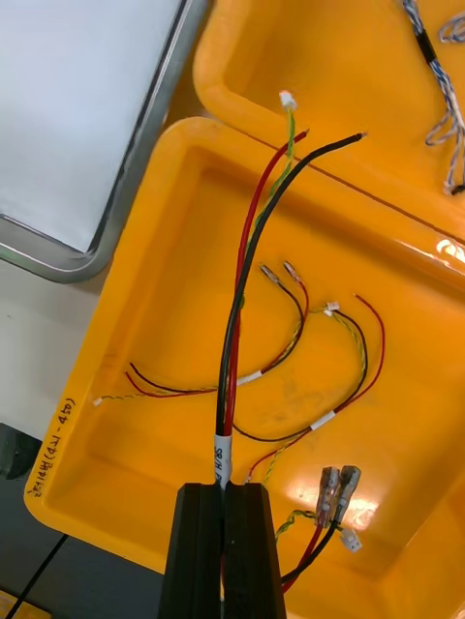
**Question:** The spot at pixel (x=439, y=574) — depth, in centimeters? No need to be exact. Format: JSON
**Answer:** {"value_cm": 31}

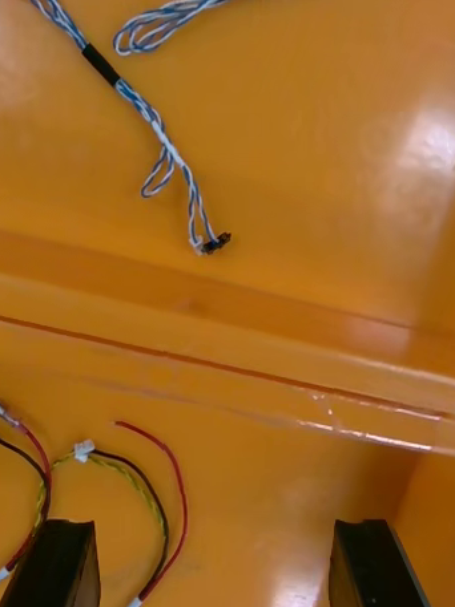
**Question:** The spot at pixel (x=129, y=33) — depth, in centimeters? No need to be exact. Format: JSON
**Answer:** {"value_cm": 22}

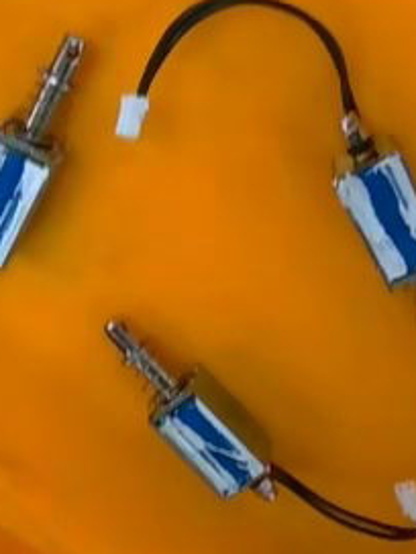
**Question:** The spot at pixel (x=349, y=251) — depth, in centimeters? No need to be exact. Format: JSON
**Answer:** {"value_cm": 19}

